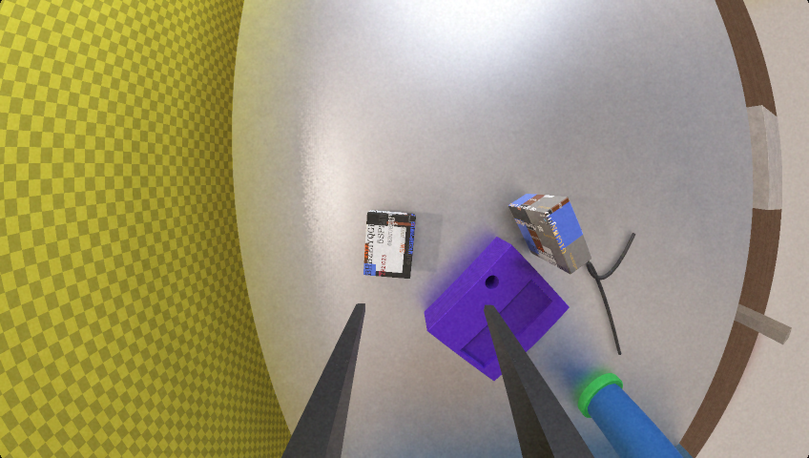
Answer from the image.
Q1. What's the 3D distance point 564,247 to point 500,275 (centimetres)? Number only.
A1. 7

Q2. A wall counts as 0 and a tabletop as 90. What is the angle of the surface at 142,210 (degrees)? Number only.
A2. 0

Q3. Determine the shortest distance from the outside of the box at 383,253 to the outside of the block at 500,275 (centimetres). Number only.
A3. 5

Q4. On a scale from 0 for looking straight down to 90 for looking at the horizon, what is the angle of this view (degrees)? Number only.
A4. 8

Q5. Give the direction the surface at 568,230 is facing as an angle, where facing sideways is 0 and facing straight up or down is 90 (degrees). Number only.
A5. 90

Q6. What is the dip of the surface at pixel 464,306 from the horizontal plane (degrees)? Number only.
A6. 0

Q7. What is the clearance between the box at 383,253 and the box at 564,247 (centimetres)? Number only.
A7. 11

